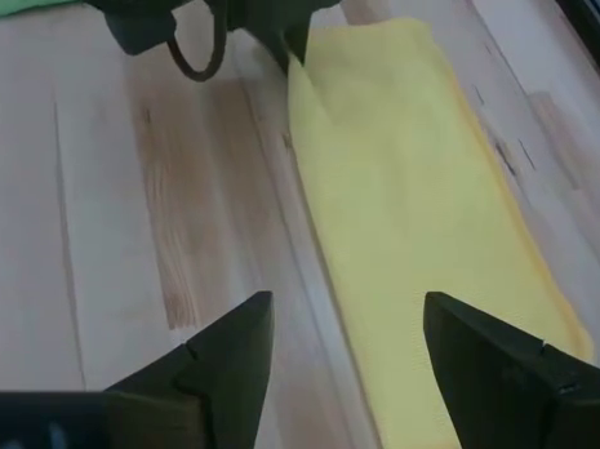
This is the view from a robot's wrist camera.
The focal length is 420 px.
lateral delta fingertips to the yellow towel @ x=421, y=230
In metres, please. Just the number. Positive means left. Answer: -0.063
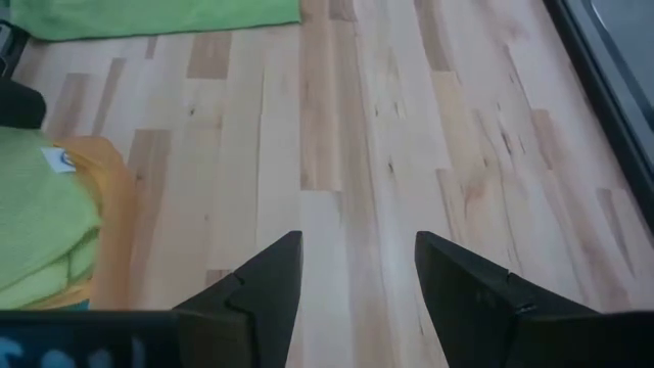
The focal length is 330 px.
lateral delta fingertips to the lime towel @ x=48, y=213
In metres, please. Just the number. Count left as positive. Answer: +0.224
